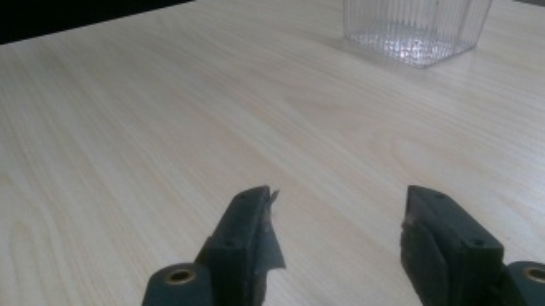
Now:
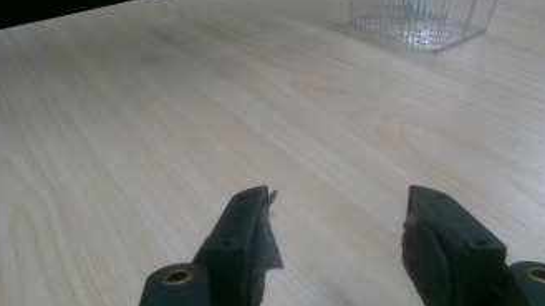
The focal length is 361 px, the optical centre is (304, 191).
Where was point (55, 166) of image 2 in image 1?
[54, 181]
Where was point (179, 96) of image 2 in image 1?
[176, 112]
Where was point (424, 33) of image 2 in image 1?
[416, 48]
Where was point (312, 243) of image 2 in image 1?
[304, 258]
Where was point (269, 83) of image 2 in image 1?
[263, 98]
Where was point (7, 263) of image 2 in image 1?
[6, 279]
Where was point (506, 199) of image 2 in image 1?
[492, 213]
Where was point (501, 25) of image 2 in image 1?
[490, 40]
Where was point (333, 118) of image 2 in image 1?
[326, 133]
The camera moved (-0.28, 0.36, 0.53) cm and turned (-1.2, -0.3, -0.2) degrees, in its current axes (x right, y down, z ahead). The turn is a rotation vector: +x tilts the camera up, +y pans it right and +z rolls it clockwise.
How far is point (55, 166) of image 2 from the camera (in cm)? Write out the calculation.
Same point in image 1: (54, 181)
Lens distortion: small
Without the rotation = (54, 181) rotated by (1.2, 0.3, 0.2) degrees = (57, 173)
Shift in y = 173 − 166 = 7 px, too small to triangulate
Depth ≈ 19.5 cm
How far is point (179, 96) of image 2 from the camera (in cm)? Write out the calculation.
Same point in image 1: (176, 112)
Lens distortion: small
Without the rotation = (176, 112) rotated by (1.2, 0.3, 0.2) degrees = (178, 104)
Shift in y = 104 − 96 = 8 px, too small to triangulate
Depth ≈ 24.5 cm
